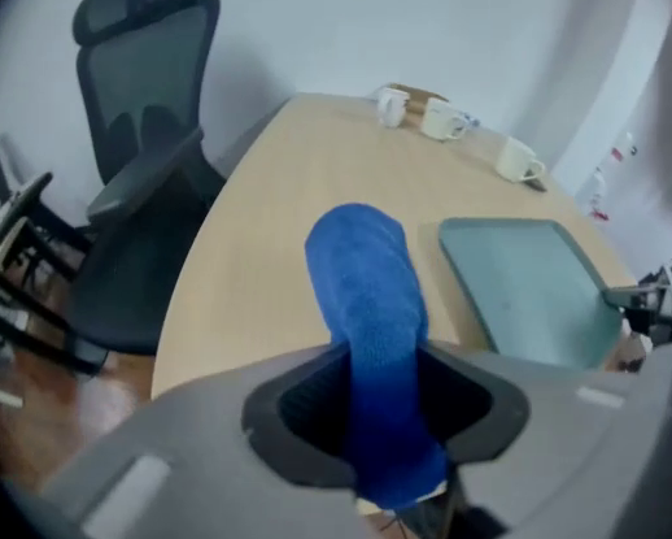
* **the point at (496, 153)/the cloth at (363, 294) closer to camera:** the cloth at (363, 294)
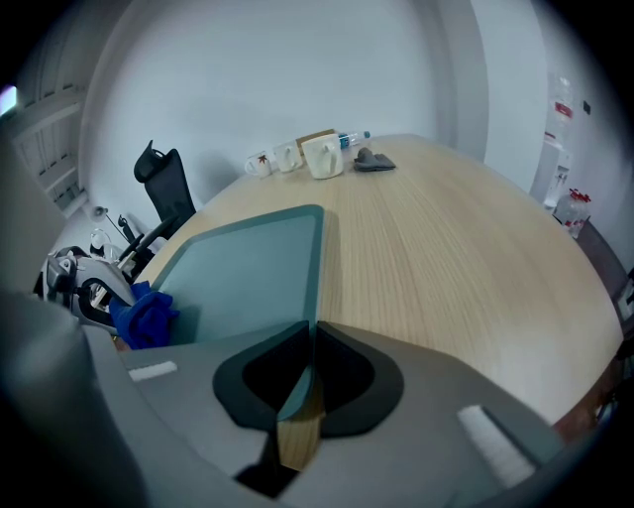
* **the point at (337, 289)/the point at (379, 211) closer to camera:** the point at (337, 289)
